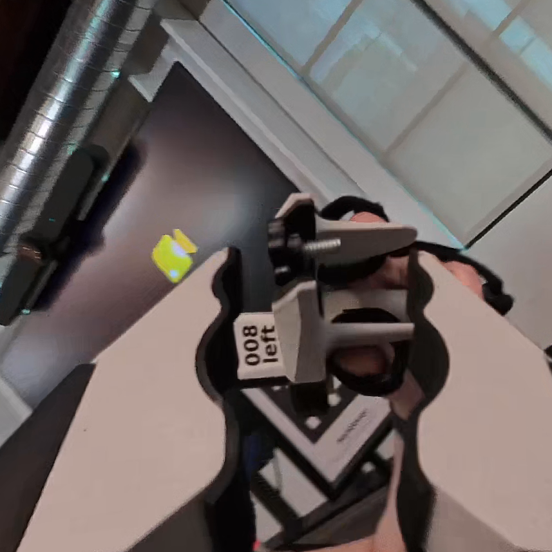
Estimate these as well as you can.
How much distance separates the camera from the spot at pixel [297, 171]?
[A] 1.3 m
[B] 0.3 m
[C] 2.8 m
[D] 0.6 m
C

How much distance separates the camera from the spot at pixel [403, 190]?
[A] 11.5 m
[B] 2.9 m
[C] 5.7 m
B

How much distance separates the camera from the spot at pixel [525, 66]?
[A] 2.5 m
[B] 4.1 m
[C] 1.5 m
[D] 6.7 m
A

